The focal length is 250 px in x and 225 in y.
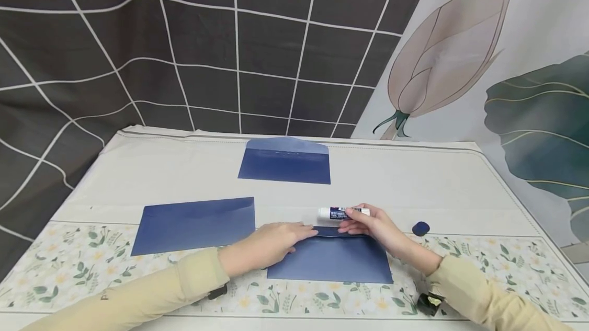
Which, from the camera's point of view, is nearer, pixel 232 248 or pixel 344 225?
pixel 232 248

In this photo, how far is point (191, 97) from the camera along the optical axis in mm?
567

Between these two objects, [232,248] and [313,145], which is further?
[313,145]

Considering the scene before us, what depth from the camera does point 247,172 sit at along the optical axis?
58.7 centimetres

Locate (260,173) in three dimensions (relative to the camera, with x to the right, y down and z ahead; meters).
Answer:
(-0.080, 0.021, 0.585)

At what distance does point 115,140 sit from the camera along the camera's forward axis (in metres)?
0.609

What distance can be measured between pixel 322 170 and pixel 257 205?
18.5 centimetres

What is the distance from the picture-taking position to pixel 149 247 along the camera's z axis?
44.3 centimetres

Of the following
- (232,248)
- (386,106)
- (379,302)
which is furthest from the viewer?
(386,106)

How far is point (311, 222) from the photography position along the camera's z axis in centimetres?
50.1

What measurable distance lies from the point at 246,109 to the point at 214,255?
15.12 inches

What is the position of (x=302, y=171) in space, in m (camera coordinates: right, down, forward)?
(0.020, 0.015, 0.600)

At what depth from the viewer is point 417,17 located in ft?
1.413

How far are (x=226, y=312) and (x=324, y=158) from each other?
407 millimetres

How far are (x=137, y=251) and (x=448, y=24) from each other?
0.724m

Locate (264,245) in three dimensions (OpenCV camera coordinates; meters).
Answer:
(-0.046, 0.136, 0.382)

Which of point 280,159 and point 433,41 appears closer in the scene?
point 433,41

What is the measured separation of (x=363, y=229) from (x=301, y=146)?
290mm

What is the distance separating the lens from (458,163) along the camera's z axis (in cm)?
64.5

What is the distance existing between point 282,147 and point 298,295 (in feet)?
1.235

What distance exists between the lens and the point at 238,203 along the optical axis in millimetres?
522

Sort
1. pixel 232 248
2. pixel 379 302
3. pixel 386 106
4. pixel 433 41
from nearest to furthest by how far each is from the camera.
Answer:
pixel 232 248, pixel 379 302, pixel 433 41, pixel 386 106

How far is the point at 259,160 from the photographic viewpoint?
24.14 inches
